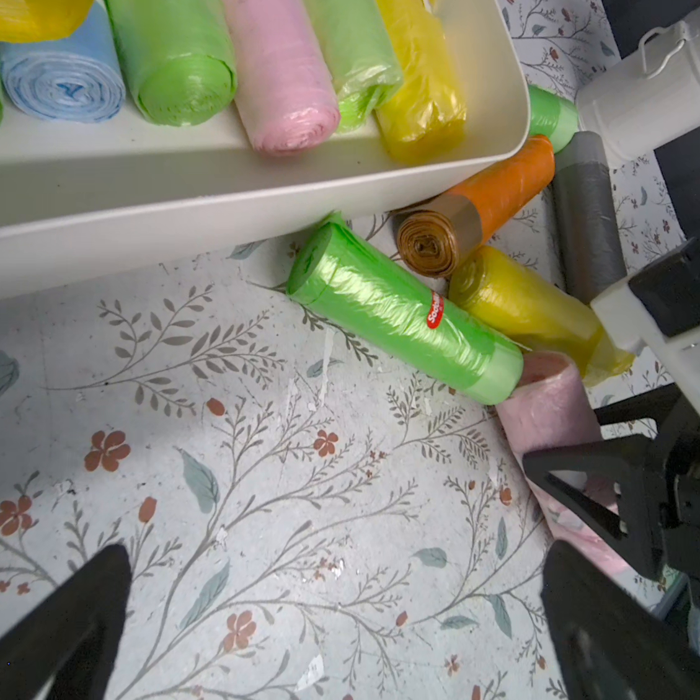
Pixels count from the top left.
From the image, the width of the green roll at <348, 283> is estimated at 4 cm.
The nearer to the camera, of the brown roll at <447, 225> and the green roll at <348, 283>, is the green roll.
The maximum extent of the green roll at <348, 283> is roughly 14 cm.
